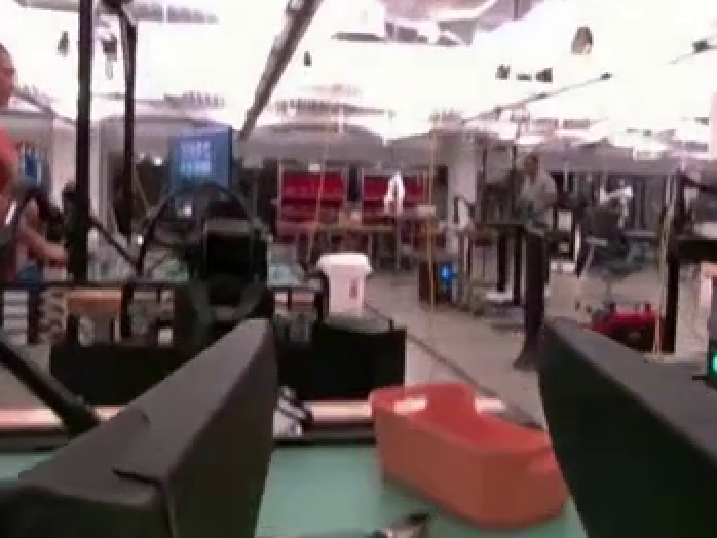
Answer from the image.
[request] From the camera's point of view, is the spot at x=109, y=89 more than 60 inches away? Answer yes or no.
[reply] yes
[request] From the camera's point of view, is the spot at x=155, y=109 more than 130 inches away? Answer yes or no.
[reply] yes
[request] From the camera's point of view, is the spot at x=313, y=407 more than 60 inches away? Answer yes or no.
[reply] no
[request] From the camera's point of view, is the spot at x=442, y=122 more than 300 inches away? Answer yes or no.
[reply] no
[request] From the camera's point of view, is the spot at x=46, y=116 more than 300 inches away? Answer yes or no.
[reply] no
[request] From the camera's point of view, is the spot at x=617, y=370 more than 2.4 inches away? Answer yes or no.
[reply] yes
